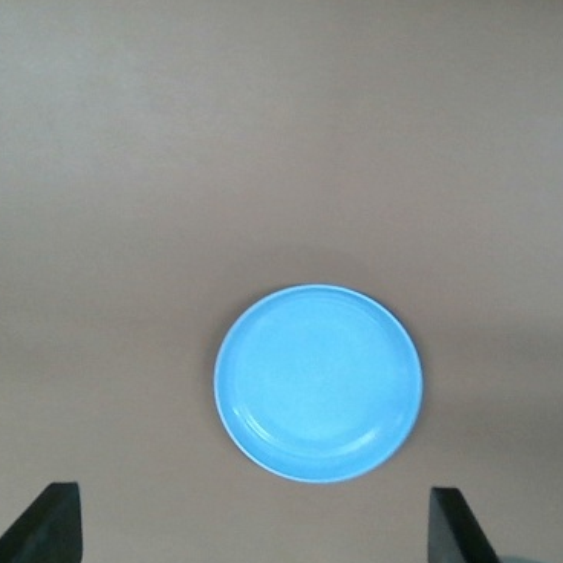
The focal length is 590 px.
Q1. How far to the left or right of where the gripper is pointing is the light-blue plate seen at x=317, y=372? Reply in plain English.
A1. Seen from the wrist camera, the light-blue plate seen at x=317, y=372 is offset from the fingertips by 0.033 m right.

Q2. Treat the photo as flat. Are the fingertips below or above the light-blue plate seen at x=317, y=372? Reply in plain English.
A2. In the photo, the fingertips are below the light-blue plate seen at x=317, y=372.

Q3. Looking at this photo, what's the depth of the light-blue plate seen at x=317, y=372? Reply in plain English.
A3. In this image, the depth of the light-blue plate seen at x=317, y=372 is roughly 0.584 m.

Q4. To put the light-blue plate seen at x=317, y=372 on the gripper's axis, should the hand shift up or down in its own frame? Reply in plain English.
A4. For pointing at the light-blue plate seen at x=317, y=372, the required vertical shift in the gripper's frame is down.

